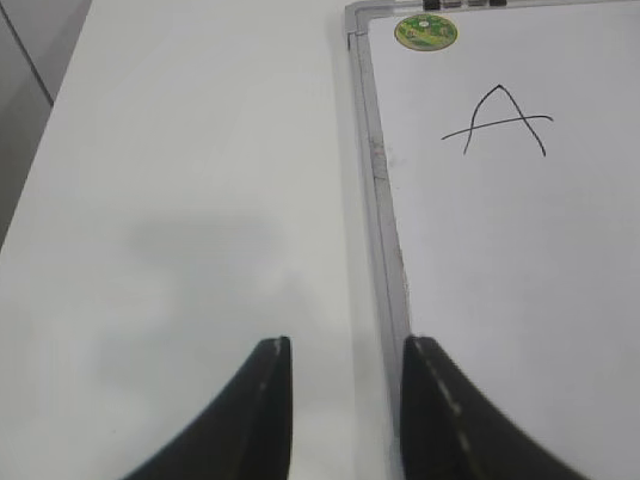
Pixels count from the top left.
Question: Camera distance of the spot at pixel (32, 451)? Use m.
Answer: 0.329 m

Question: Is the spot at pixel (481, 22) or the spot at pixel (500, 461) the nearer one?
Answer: the spot at pixel (500, 461)

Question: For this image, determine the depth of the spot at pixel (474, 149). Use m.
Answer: 0.445 m

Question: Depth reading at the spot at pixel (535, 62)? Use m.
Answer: 0.501 m

